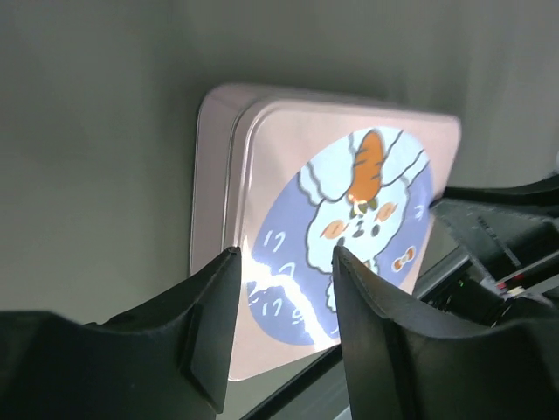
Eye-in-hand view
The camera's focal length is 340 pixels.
<question>Looking at this photo, what's the depth of the spot at x=251, y=387 (cm)? Reply in plain English.</question>
<answer>Along the camera's viewing axis, the spot at x=251, y=387 is 35.0 cm out.</answer>
<question>Say which is nearer to the lens: the spot at x=44, y=176 or the spot at x=522, y=286. Reply in plain English.</question>
<answer>Comparing the spot at x=44, y=176 with the spot at x=522, y=286, the nearer to the camera is the spot at x=44, y=176.</answer>
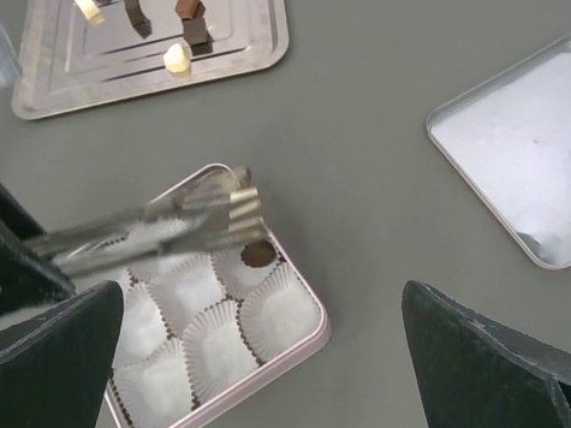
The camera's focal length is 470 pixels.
<question>Looking at this photo, what's the depth of the spot at x=567, y=89 (cm)? Reply in plain English.</question>
<answer>Along the camera's viewing axis, the spot at x=567, y=89 is 45.5 cm out.</answer>
<question>Say which is nearer to the lens: the spot at x=37, y=217 or the spot at x=357, y=390. Reply in plain English.</question>
<answer>Comparing the spot at x=37, y=217 with the spot at x=357, y=390, the nearer to the camera is the spot at x=357, y=390.</answer>
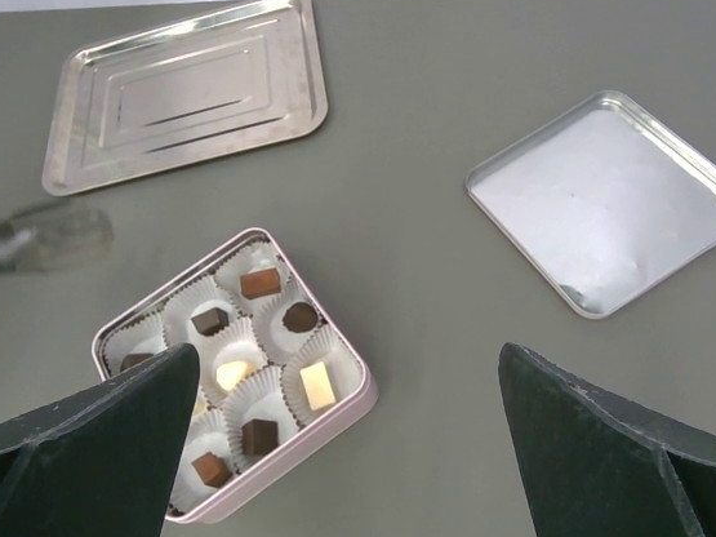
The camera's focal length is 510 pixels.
<question>Looking at this photo, what's the depth of the spot at x=345, y=162 (cm)? Reply in plain English.</question>
<answer>Along the camera's viewing axis, the spot at x=345, y=162 is 53.6 cm out.</answer>
<question>Say which is nearer to the lens: the spot at x=132, y=35 or the spot at x=456, y=320. Reply in plain English.</question>
<answer>Comparing the spot at x=132, y=35 with the spot at x=456, y=320, the nearer to the camera is the spot at x=456, y=320.</answer>
